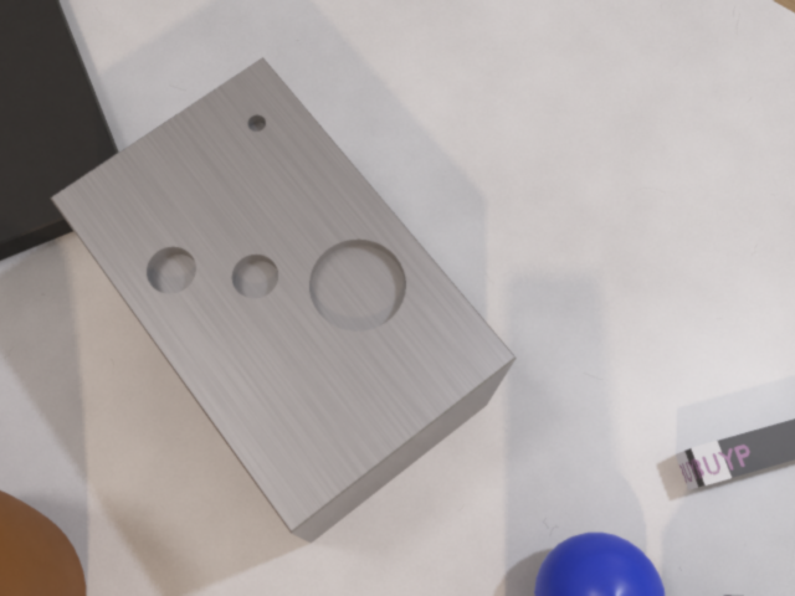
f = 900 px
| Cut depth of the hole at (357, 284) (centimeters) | 0.5 |
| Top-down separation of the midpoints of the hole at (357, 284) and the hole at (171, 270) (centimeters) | 5.4 |
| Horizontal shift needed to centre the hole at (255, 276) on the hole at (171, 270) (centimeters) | 2.4 |
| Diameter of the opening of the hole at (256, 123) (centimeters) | 0.6 |
